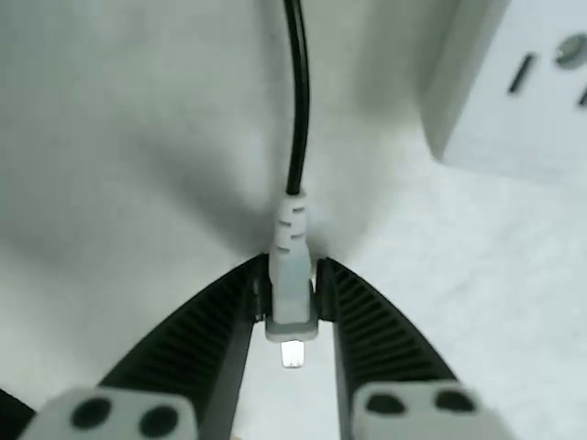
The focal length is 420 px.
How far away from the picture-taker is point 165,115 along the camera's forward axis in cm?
10.5

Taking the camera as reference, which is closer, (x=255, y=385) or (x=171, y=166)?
(x=171, y=166)

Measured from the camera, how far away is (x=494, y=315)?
13.6 cm

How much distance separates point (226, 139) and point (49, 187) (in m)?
0.054

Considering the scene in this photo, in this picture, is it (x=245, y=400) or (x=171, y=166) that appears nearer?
(x=171, y=166)

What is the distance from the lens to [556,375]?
0.494ft

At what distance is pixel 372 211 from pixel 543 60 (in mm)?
56

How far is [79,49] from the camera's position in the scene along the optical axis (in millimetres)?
97

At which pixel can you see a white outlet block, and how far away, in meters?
(514, 82), 0.074 meters

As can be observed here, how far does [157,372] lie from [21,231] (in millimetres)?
74

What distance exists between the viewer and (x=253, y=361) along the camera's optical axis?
6.17 inches

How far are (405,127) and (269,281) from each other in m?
0.057

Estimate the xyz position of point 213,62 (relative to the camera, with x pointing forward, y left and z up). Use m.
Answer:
(0.096, 0.017, 0.035)

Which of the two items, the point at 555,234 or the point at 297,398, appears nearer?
the point at 555,234

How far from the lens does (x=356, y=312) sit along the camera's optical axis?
103mm

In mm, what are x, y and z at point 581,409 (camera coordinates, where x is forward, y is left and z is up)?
(161, -115, -76)

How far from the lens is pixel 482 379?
15.4cm

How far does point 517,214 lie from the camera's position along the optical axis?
114 millimetres
